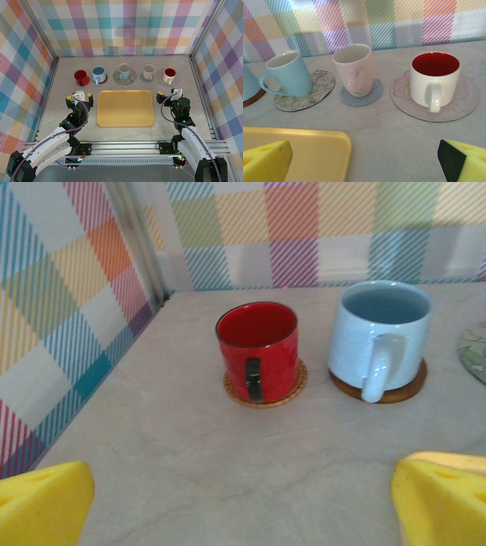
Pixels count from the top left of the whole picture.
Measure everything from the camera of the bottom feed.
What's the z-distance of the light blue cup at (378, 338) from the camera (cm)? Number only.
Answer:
27.7
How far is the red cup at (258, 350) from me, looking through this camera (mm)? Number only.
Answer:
286
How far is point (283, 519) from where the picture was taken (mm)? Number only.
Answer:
252
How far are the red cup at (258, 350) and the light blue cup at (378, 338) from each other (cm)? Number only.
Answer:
11.2
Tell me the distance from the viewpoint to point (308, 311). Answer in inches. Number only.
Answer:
19.2
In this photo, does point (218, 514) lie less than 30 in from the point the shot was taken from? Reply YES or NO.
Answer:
YES.
